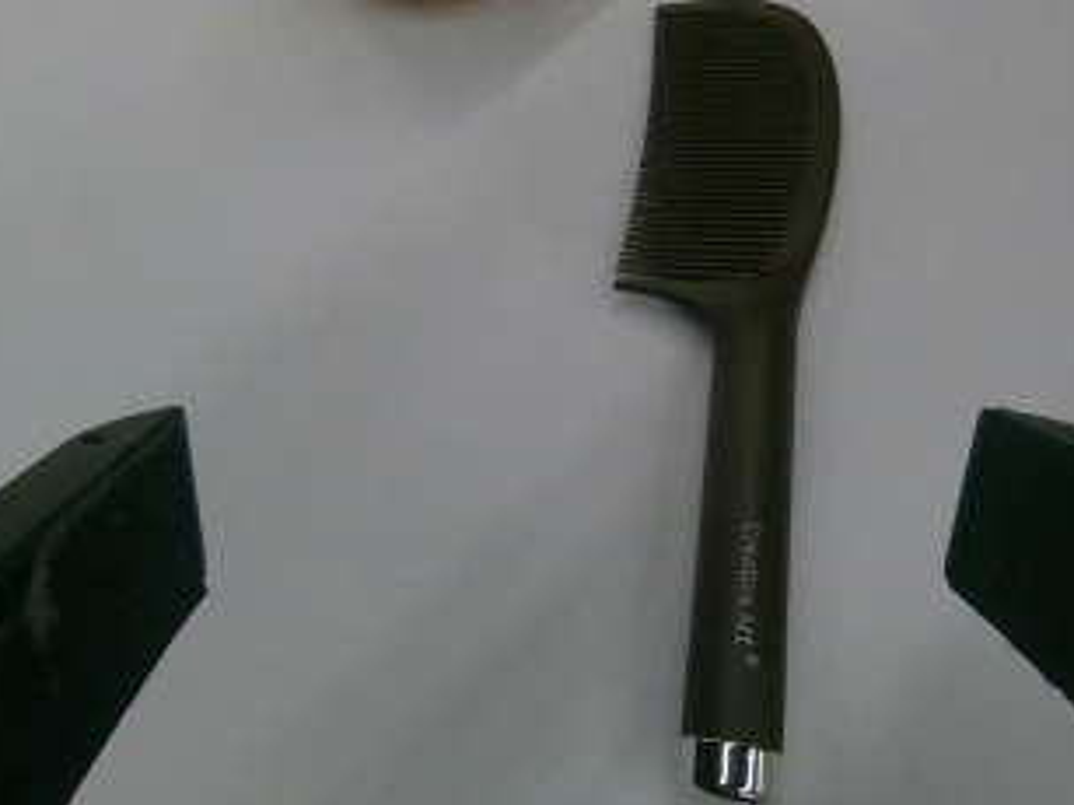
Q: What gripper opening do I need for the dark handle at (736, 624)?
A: 17 millimetres.
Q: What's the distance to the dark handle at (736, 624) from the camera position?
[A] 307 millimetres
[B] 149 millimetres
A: [B] 149 millimetres
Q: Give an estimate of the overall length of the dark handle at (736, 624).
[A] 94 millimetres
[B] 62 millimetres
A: [A] 94 millimetres
